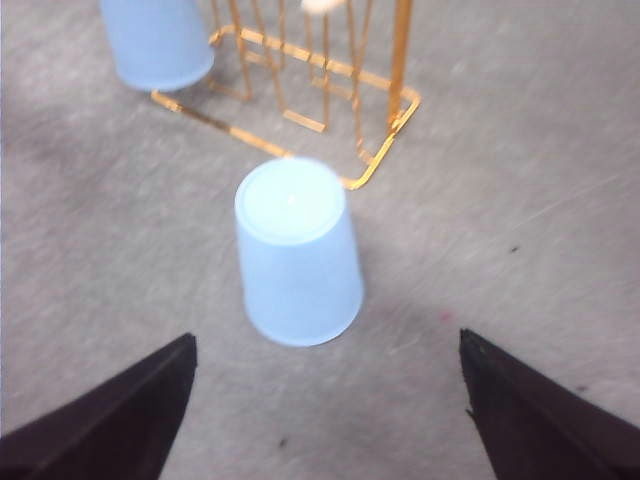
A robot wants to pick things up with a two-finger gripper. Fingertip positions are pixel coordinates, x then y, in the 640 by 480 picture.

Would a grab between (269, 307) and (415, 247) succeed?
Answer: No

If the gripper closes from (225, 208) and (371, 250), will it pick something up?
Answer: Yes

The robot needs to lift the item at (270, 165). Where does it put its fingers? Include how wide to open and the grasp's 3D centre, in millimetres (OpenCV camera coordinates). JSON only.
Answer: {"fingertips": [[221, 255], [368, 233]], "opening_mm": 81, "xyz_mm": [-18, 3, 247]}

